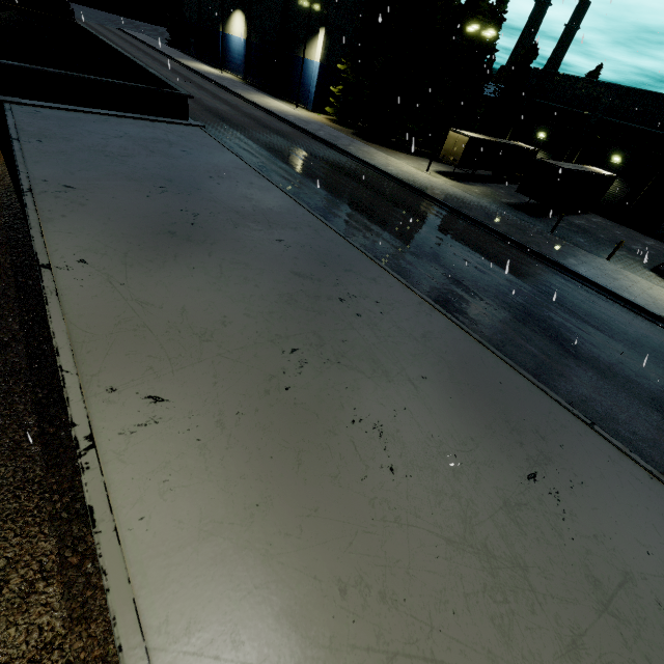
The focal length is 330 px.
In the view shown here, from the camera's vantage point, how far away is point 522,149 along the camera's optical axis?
3372 centimetres

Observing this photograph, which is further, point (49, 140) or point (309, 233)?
point (49, 140)

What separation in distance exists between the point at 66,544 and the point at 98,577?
2.14 feet

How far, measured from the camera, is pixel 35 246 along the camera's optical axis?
210 centimetres

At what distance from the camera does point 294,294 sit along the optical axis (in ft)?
7.80

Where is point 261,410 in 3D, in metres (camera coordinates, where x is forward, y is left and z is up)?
(1.57, 0.33, -0.37)

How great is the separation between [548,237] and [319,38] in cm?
3733

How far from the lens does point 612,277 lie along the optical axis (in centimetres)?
1823

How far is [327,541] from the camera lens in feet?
3.95

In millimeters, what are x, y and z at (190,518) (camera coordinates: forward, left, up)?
(1159, 494, -650)

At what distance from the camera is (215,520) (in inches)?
46.1

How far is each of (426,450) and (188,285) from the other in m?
1.74

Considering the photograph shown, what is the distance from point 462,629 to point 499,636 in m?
0.13

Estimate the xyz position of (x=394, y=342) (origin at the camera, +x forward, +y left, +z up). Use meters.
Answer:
(2.21, -0.42, -0.07)

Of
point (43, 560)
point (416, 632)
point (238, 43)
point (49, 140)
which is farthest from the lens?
point (238, 43)

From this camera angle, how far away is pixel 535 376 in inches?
388

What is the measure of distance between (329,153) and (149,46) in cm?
6241

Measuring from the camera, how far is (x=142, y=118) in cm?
501

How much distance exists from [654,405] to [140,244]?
13.9m

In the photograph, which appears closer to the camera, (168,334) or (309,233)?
(168,334)

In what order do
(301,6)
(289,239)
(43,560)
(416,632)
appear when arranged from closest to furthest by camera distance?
(416,632)
(289,239)
(43,560)
(301,6)

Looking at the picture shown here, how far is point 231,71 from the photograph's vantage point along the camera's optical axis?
5762 centimetres

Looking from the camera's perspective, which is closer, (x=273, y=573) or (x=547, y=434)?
(x=273, y=573)
